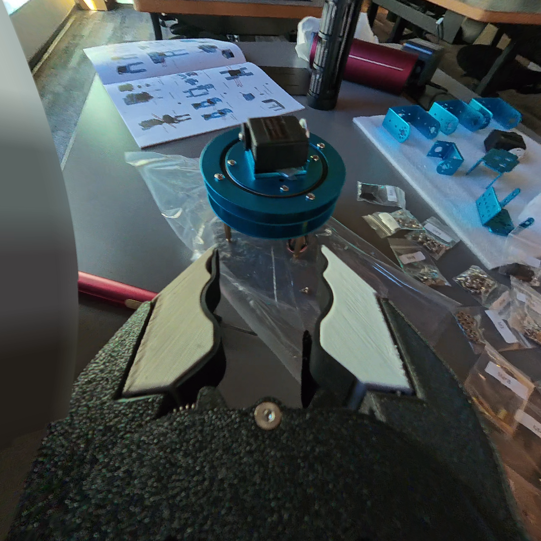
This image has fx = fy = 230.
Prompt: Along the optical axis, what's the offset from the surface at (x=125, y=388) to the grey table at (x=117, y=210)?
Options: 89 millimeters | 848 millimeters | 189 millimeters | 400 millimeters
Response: 189 millimeters

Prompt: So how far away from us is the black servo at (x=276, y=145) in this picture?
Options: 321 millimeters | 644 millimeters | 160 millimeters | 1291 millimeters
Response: 160 millimeters

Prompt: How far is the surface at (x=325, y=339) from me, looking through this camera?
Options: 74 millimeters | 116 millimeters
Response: 74 millimeters

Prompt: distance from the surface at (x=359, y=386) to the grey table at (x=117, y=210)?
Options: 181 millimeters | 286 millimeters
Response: 286 millimeters

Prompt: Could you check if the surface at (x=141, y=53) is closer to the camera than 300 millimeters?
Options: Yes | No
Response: No

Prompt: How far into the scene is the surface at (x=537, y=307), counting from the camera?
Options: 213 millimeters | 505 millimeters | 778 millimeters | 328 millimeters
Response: 213 millimeters

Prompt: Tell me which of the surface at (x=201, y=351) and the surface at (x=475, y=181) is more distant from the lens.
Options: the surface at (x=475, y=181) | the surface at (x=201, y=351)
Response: the surface at (x=475, y=181)

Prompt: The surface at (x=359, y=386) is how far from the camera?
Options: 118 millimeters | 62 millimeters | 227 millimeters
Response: 62 millimeters

